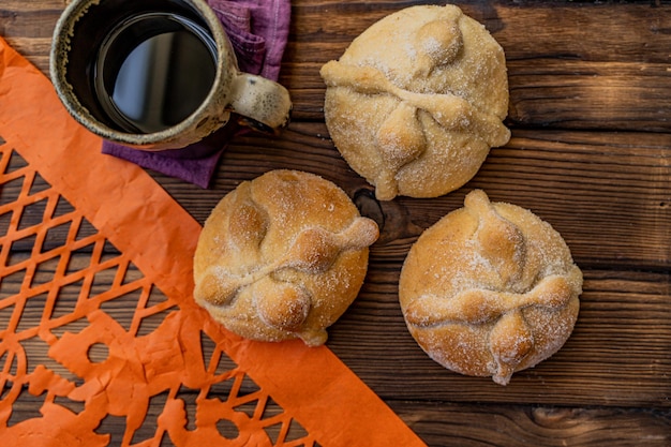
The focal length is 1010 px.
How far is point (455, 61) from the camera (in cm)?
57.2
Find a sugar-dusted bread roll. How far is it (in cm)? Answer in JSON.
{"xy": [417, 102], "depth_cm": 56.3}
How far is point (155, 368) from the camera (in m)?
0.62
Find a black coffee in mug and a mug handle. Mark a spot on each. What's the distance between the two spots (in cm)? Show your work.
Black coffee in mug: pixel (153, 71), depth ~ 55.4 cm
Mug handle: pixel (261, 103), depth ~ 51.0 cm
Offset in the image plane ~ 6.6 cm
Depth offset = 55.4 - 51.0 = 4.4 cm
Total distance = sqrt(offset in the image plane**2 + depth offset**2) = sqrt(6.6**2 + 4.4**2) = 7.9 cm
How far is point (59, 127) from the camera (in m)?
0.62
